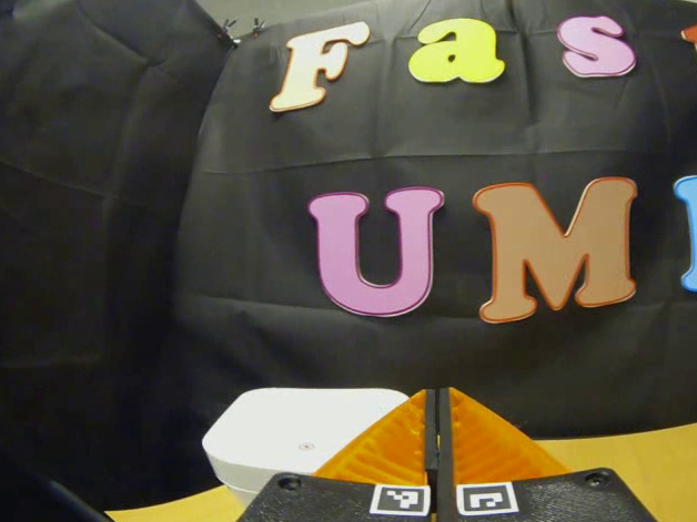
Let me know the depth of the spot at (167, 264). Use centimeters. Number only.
81.7

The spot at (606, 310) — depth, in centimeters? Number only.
53.5

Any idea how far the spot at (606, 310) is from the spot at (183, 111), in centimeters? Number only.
113.4

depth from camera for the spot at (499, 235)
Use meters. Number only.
0.606

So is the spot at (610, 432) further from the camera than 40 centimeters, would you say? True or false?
true

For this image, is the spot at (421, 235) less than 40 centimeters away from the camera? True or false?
false

